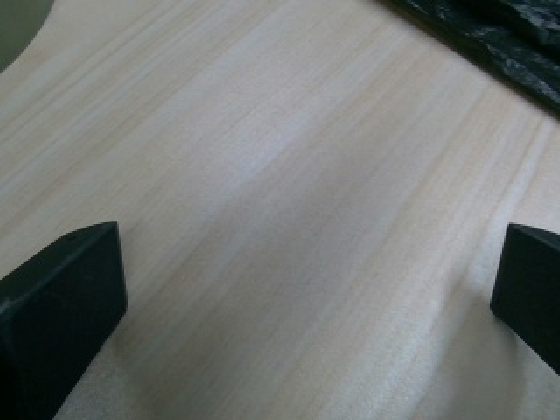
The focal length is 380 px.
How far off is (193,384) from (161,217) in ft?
0.148

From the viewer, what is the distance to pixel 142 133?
12.1 centimetres

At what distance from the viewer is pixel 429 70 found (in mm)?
135

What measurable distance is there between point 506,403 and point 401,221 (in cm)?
5.0

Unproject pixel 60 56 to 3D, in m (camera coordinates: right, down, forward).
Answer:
(-0.080, -0.056, 0.136)

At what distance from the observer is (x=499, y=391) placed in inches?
3.52

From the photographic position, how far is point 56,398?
64mm

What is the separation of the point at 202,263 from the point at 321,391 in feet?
0.143

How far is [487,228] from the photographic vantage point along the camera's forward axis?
108mm

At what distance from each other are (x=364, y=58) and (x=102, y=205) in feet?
0.333

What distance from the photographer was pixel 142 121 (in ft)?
0.403

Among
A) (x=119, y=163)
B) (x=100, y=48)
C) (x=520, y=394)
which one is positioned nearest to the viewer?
(x=520, y=394)

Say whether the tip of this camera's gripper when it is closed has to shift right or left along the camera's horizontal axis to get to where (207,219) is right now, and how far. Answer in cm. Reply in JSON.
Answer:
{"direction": "left", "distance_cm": 2.9}

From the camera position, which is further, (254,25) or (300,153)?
(254,25)

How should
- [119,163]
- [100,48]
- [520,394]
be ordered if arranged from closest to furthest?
[520,394], [119,163], [100,48]

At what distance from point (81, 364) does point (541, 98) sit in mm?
154

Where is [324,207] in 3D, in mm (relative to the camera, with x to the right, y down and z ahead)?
(13, -1, 110)

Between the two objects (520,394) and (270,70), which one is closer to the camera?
(520,394)

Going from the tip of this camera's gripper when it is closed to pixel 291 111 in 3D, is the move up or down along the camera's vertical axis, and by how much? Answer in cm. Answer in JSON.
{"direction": "up", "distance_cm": 4.0}

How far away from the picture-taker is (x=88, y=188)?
11.2cm

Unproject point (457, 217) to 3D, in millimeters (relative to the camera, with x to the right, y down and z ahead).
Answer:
(51, 2, 109)

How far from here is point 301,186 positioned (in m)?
0.113

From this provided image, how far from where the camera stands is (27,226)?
106 millimetres

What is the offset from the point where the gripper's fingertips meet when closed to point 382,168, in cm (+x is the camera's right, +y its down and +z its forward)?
(2.3, -2.0, 0.3)

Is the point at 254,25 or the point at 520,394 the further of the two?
the point at 254,25

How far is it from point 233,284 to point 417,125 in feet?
0.255

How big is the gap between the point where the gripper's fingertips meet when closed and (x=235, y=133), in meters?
0.040
